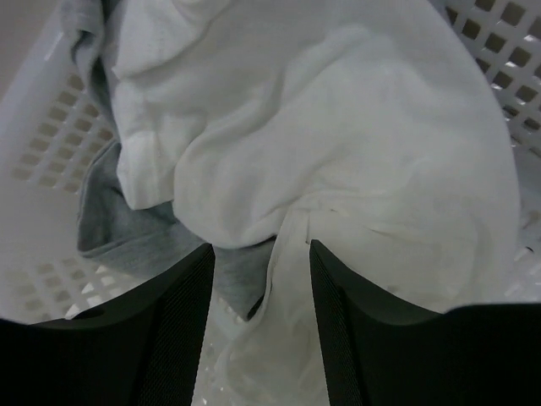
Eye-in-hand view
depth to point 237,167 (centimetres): 17.7
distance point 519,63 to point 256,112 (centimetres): 11.6
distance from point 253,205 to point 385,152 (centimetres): 7.3
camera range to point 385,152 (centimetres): 15.7
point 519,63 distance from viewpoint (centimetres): 13.8
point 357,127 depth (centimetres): 15.8
